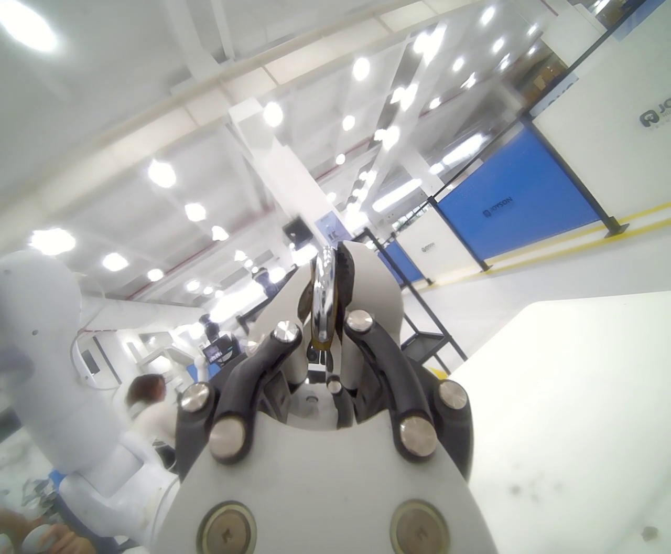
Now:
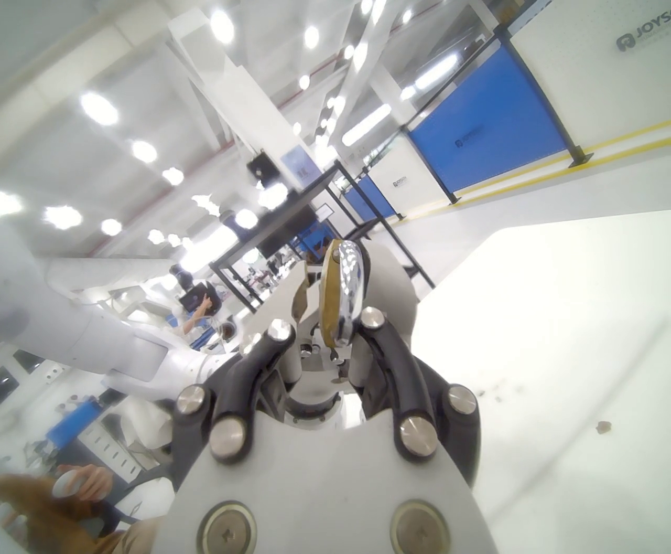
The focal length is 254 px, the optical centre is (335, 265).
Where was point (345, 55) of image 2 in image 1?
[376, 137]
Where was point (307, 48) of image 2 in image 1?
[344, 131]
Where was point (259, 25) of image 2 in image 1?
[304, 113]
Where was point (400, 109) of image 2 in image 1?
[429, 182]
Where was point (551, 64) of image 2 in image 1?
[575, 141]
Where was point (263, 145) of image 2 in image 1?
[299, 211]
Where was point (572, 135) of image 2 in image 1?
[604, 206]
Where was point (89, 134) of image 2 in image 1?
[151, 193]
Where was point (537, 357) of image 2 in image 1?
[580, 450]
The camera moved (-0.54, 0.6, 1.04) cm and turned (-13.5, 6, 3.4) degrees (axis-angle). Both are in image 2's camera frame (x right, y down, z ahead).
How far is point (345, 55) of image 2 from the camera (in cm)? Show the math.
Same point in image 1: (376, 137)
Lens distortion: too large to triangulate
Estimated depth ≈ 481.6 cm
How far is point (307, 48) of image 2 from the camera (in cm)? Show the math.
Same point in image 1: (344, 131)
Lens distortion: too large to triangulate
Estimated depth ≈ 416.7 cm
